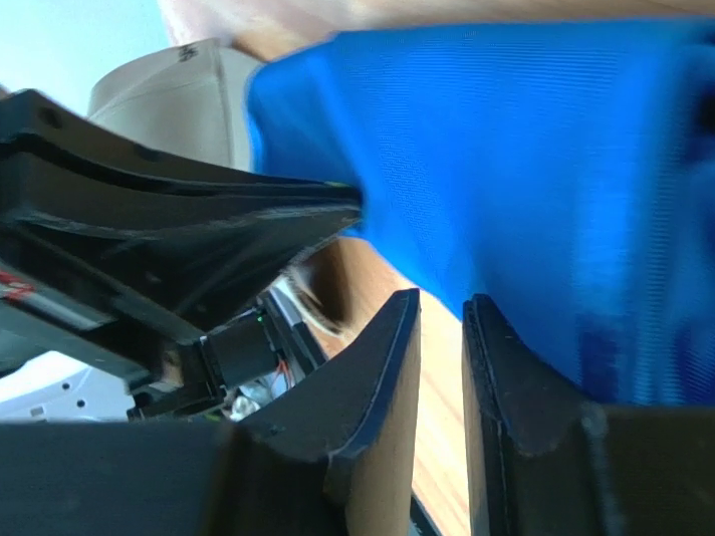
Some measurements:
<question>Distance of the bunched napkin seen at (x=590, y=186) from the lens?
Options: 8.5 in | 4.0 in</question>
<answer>4.0 in</answer>
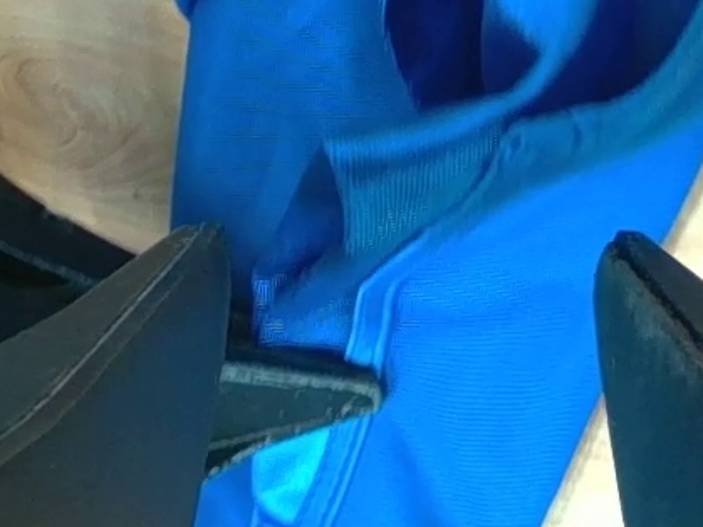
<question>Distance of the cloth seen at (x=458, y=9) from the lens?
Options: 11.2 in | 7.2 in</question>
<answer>7.2 in</answer>
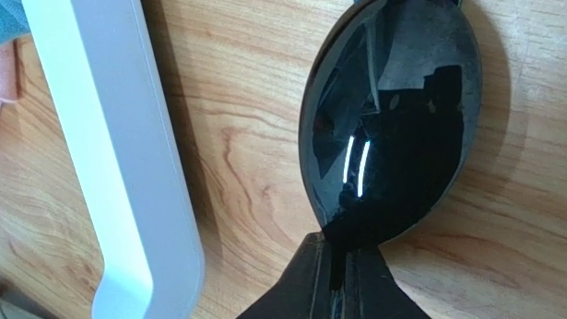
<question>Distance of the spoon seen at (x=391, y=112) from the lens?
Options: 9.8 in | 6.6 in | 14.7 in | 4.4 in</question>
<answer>4.4 in</answer>
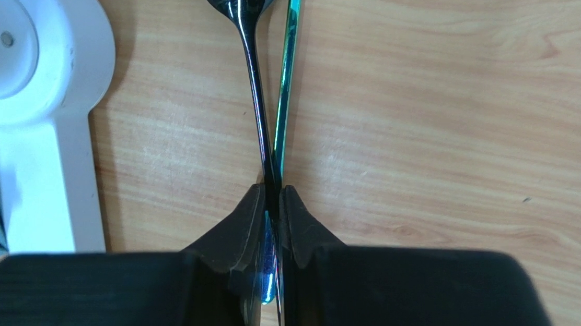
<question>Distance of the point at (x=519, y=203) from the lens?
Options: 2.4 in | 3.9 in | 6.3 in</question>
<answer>6.3 in</answer>
